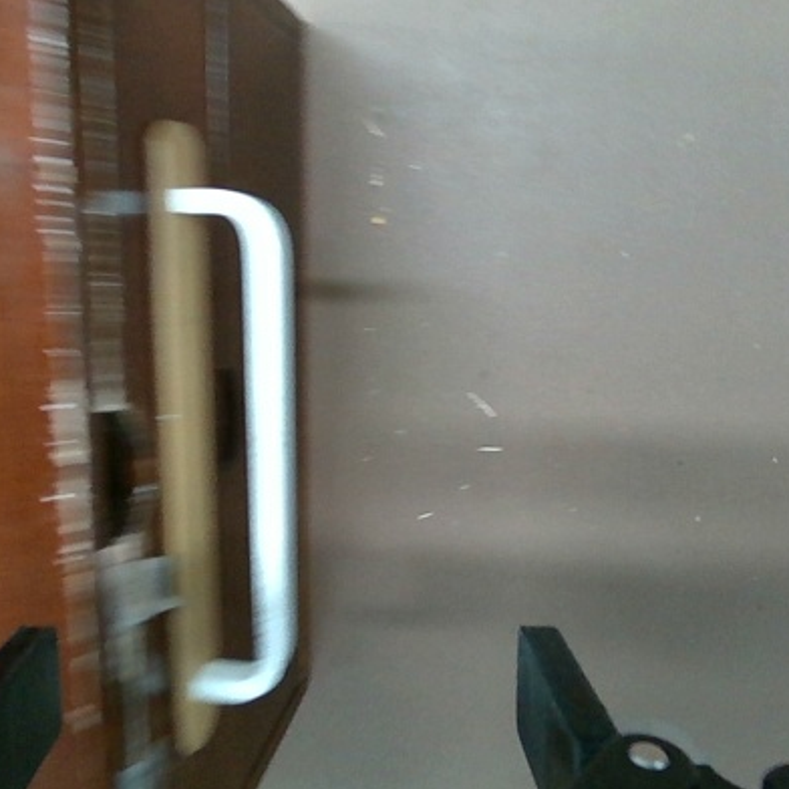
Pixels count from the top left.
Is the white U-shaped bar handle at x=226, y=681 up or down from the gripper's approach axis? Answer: Down
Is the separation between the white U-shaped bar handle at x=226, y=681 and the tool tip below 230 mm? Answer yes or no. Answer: Yes
